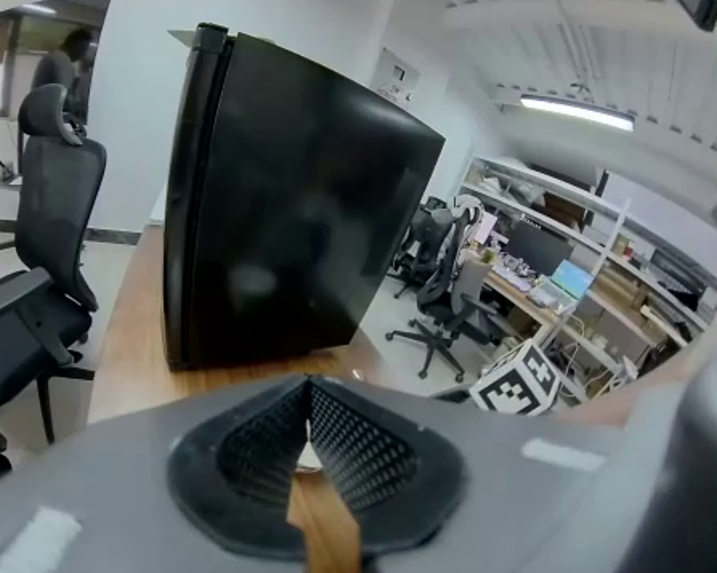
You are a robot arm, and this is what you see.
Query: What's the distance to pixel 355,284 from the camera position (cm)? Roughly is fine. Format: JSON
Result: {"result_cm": 45}
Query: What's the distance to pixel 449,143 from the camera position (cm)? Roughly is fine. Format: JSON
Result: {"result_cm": 260}
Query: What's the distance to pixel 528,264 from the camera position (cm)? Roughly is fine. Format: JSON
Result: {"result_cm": 229}
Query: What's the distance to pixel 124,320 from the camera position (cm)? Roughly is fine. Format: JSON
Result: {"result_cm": 34}
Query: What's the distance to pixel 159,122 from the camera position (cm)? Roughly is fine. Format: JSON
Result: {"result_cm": 109}
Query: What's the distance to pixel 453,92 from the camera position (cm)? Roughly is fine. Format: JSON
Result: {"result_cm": 223}
